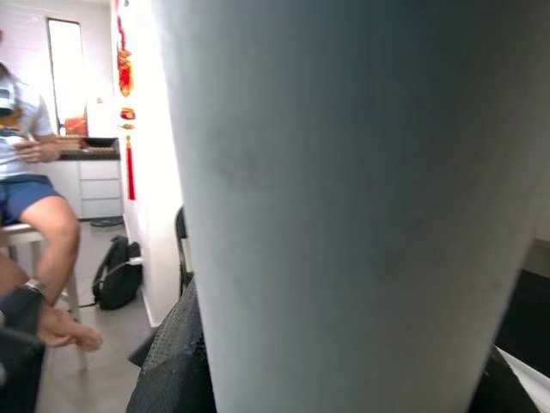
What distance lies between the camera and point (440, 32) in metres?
0.036

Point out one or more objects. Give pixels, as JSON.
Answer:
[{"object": "seated person", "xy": [33, 206]}, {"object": "dark backpack", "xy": [120, 271]}]

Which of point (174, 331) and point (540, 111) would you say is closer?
point (540, 111)

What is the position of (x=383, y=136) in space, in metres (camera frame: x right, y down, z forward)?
(0.013, -0.008, 0.040)

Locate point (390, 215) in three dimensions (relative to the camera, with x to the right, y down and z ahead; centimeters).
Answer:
(1.5, 0.2, 4.4)

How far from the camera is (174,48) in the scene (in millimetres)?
45

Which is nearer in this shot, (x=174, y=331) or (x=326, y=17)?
(x=326, y=17)

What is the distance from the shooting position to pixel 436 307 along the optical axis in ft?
0.164

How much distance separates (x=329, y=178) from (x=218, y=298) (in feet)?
0.092

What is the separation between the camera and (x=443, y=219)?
0.044 metres

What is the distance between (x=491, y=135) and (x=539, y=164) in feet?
0.035

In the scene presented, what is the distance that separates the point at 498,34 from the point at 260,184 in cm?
3.1

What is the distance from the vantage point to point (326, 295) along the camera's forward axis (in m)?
0.049

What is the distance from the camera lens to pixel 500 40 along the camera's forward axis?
3.7cm

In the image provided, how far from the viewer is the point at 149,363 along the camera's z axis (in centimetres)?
6.3

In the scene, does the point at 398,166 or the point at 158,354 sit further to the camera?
the point at 158,354

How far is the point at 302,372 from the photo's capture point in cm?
5.6

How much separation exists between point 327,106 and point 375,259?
0.068 ft
